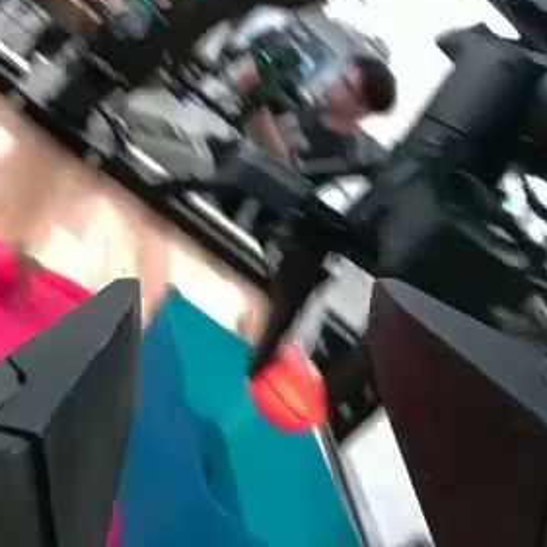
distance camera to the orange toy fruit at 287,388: 31.8 cm.
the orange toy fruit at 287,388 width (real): 4.0 cm.
